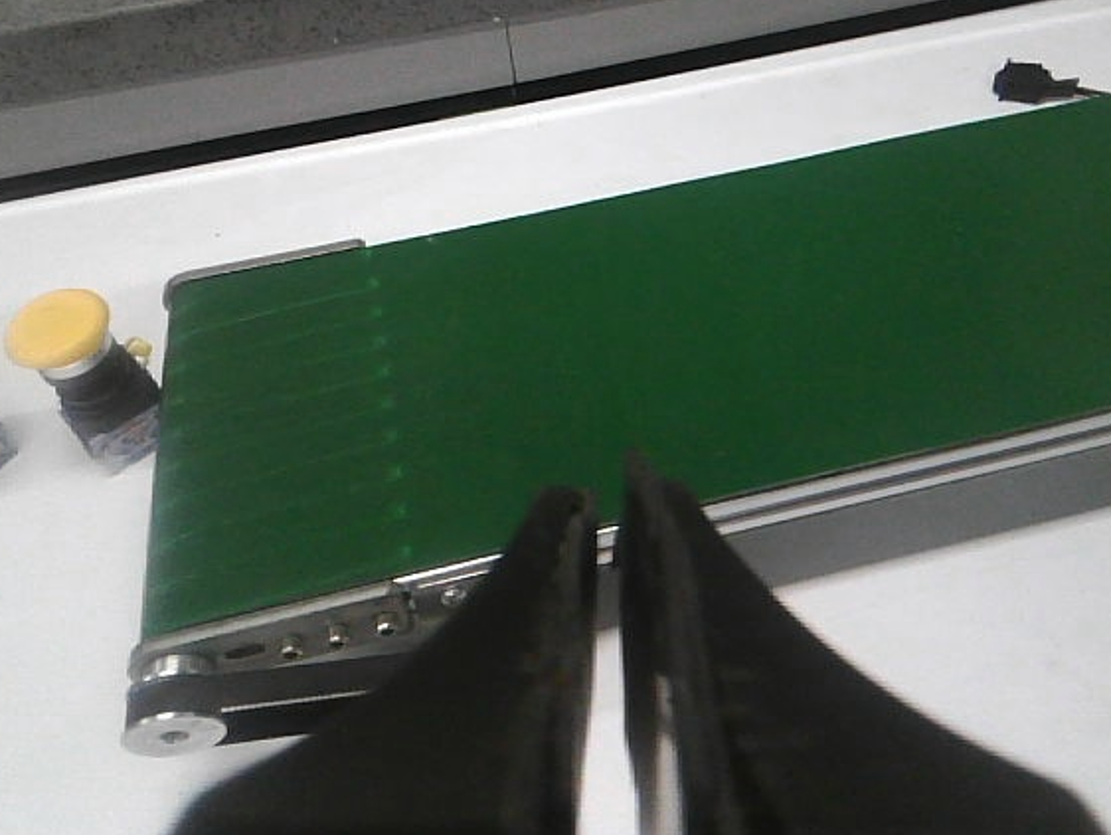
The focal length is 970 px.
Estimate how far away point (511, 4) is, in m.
0.517
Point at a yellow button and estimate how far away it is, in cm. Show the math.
Pixel: (60, 327)
Edge pixels: (8, 329), (107, 329)
Size in the image = 107 − 8 = 99 px
True size ≈ 3.6 cm
Depth = focal length × true size ÷ size in the image = 970 × 3.6 ÷ 99 = 35.3 cm
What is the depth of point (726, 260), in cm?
37.7
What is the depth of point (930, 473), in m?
0.322
